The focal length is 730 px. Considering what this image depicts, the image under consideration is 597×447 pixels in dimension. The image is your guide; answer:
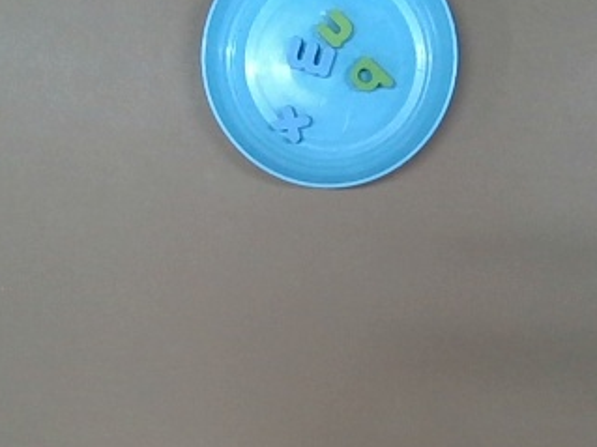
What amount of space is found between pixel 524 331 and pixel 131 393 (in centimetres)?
34.7

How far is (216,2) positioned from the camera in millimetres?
570

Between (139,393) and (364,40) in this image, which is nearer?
(364,40)

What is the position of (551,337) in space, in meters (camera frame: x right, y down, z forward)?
(0.217, 0.098, 0.612)

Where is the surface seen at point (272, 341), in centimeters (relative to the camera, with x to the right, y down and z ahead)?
(-2.2, 10.3, 62.6)

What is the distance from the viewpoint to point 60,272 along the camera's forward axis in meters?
0.629

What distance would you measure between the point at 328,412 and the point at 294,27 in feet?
1.073

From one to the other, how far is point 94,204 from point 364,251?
232 mm

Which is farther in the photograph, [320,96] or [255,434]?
[255,434]

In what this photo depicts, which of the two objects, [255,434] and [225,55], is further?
[255,434]

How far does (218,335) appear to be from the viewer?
0.628 meters

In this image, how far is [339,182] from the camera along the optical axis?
58.7 centimetres

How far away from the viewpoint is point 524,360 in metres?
0.616

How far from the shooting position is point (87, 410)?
2.108 feet

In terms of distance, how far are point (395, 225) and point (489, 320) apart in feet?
0.379

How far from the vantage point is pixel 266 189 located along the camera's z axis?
61.1cm

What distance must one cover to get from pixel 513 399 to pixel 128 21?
45.5 cm

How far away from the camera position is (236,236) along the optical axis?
2.026ft

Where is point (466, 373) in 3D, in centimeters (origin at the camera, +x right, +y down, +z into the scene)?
(14.7, 13.0, 62.0)

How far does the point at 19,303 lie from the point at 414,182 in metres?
0.356

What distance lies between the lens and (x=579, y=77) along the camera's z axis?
1.927ft
